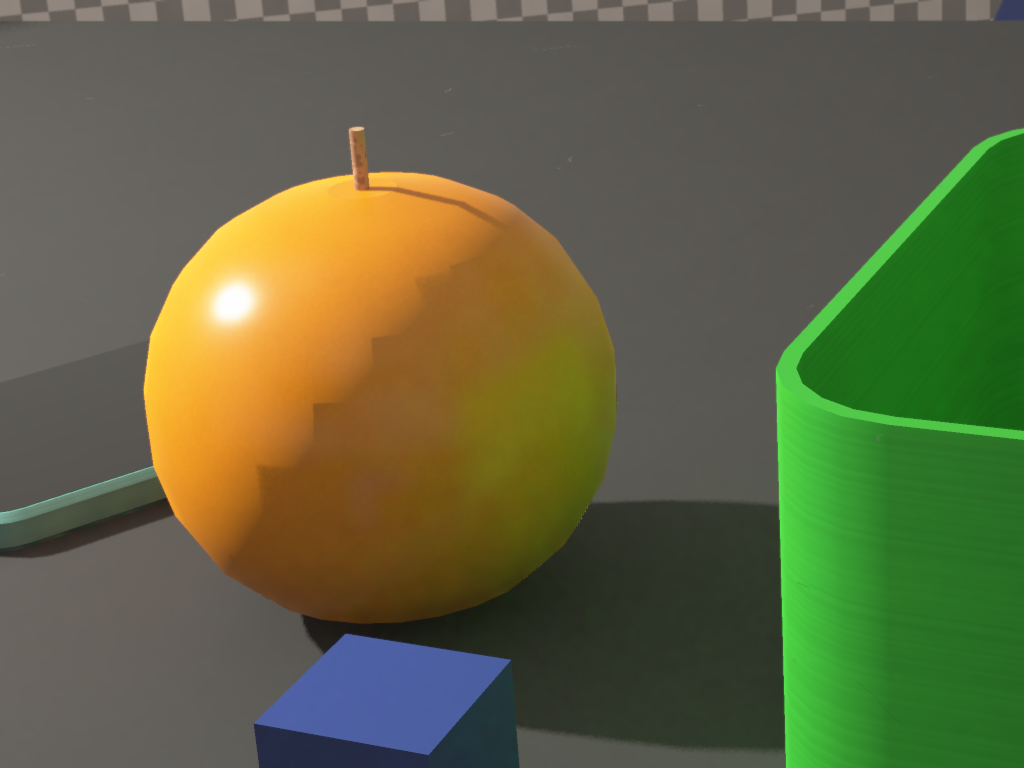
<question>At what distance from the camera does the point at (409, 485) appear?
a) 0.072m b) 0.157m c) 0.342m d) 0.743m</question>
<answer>c)</answer>
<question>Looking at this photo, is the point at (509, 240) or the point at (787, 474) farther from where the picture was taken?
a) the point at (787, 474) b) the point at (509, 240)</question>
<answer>b)</answer>
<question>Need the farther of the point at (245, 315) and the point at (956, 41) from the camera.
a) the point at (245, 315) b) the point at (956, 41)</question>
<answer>b)</answer>
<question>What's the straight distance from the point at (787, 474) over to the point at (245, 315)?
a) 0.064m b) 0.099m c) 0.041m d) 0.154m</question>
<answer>b)</answer>
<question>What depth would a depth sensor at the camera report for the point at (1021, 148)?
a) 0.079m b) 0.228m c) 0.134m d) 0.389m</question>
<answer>d)</answer>
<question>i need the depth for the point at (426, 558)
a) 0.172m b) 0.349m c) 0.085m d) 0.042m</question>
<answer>b)</answer>
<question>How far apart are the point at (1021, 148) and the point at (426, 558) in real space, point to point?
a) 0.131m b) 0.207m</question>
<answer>a)</answer>
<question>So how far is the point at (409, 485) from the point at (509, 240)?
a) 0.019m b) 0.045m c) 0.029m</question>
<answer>b)</answer>
